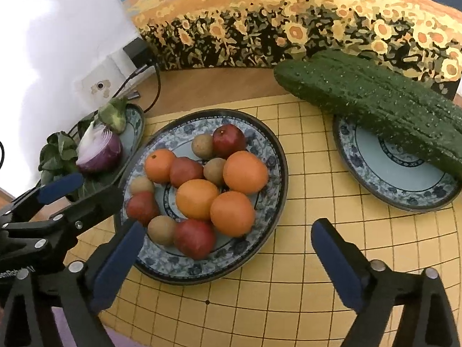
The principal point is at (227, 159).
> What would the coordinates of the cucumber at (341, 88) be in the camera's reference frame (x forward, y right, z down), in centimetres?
(15.4, 9.1, -5.7)
